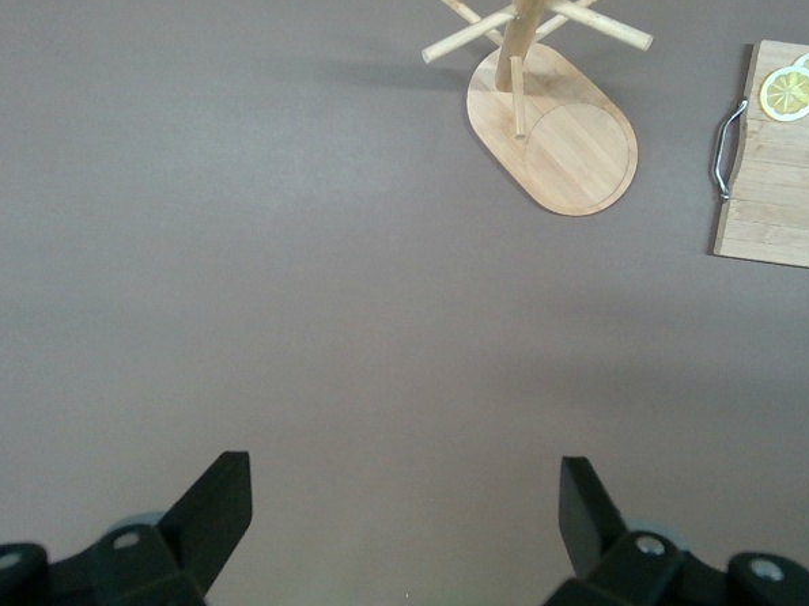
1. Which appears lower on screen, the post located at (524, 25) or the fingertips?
The fingertips are lower in the picture.
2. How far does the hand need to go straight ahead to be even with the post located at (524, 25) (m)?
Close to 0.255 m.
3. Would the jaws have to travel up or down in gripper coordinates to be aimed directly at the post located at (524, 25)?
It's up.
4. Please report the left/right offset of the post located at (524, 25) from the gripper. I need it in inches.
2.9 in to the right, roughly.
